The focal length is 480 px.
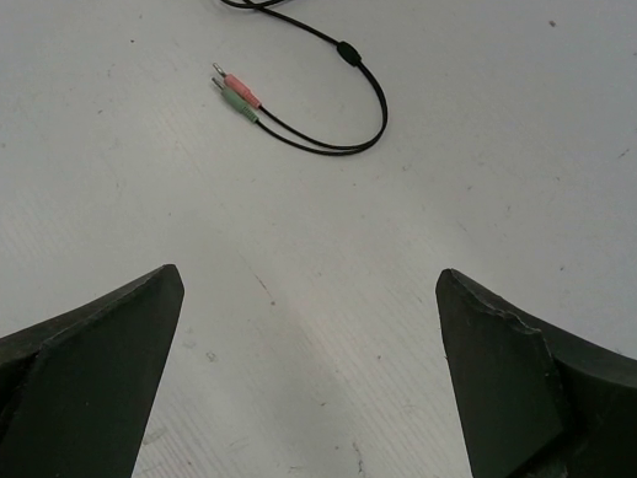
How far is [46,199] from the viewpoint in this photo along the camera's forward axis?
0.313 meters

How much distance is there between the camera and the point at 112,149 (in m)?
0.329

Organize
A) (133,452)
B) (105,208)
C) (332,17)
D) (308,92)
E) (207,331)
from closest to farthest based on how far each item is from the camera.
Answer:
(133,452)
(207,331)
(105,208)
(308,92)
(332,17)

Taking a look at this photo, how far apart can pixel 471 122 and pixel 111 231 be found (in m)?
0.265

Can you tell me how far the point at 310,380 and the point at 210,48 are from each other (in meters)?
0.253

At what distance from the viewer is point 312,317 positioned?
299 mm

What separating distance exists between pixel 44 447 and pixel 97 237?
249 millimetres

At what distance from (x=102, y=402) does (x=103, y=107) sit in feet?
0.955

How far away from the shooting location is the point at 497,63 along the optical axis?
377mm

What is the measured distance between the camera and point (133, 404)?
117mm

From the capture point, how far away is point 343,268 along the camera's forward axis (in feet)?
1.021

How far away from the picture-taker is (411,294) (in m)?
0.308

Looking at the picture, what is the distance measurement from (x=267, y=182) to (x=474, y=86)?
17.9 centimetres

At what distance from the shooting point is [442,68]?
37.1cm

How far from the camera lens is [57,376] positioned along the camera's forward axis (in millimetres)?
83

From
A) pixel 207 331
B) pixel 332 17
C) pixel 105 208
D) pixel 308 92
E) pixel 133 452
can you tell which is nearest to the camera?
pixel 133 452

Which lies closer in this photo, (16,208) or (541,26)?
(16,208)

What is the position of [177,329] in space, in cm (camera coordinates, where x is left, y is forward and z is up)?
(8.4, 29.1, -5.4)

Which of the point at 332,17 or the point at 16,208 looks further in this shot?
the point at 332,17

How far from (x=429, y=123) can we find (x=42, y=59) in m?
0.288

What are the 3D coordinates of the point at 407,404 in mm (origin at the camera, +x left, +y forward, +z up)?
(-53, 285, -98)

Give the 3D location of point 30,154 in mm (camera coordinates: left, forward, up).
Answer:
(194, 323, 57)

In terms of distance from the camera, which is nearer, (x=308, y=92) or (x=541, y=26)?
(x=308, y=92)
